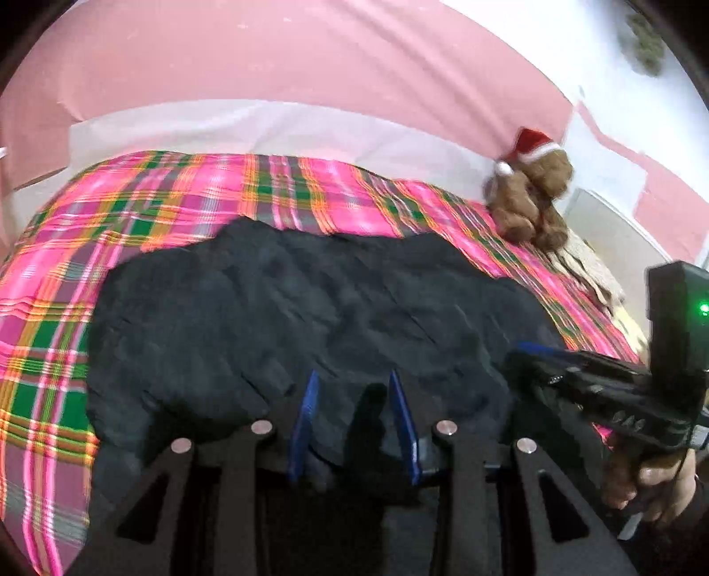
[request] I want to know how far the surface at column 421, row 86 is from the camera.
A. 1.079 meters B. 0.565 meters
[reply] B. 0.565 meters
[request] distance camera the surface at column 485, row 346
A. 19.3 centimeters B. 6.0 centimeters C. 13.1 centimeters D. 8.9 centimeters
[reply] A. 19.3 centimeters
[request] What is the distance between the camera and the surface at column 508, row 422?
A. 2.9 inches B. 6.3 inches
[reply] B. 6.3 inches
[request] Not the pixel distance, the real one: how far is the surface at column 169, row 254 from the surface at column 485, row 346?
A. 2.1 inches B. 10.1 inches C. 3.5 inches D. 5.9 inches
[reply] B. 10.1 inches
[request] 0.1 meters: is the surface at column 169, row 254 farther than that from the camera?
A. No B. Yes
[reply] B. Yes
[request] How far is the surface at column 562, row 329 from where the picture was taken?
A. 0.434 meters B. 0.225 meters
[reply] A. 0.434 meters
